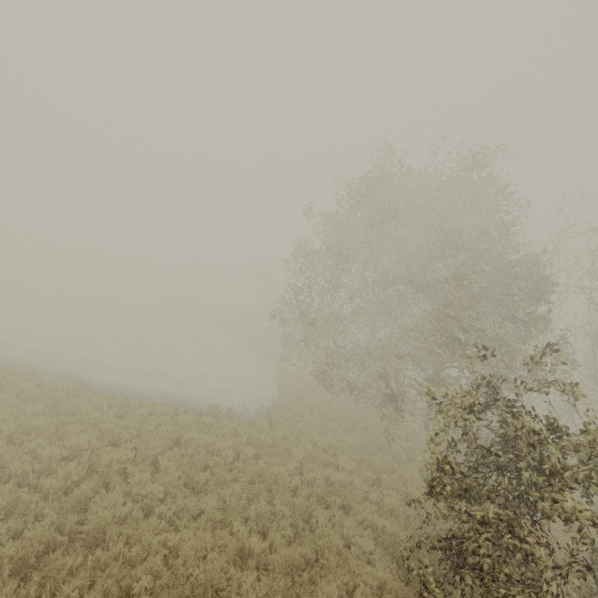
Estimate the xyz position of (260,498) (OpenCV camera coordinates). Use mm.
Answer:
(-1035, 5391, 8098)

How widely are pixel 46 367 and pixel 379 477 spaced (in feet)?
51.3

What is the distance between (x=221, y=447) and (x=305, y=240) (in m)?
13.2

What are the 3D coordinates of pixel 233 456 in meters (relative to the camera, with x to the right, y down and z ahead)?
(-2.20, 5.28, 10.06)

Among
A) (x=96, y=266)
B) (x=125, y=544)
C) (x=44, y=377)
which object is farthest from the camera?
(x=96, y=266)

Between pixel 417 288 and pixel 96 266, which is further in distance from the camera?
pixel 96 266

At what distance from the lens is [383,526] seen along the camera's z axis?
855 centimetres

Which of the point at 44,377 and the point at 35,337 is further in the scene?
the point at 35,337

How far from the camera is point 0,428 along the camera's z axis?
26.2ft

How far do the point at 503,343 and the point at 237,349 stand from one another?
2431 cm

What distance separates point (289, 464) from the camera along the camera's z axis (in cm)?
1018

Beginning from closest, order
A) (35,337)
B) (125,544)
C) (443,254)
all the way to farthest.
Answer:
1. (125,544)
2. (443,254)
3. (35,337)

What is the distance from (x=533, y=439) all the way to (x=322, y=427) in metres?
10.2

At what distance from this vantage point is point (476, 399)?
5.83 meters

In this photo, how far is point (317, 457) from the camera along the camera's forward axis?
444 inches

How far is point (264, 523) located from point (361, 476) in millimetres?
4495

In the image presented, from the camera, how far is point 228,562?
20.8ft

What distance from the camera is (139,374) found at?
1668cm

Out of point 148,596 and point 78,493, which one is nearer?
point 148,596

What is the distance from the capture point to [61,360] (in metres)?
15.5

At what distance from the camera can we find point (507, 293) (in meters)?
12.8
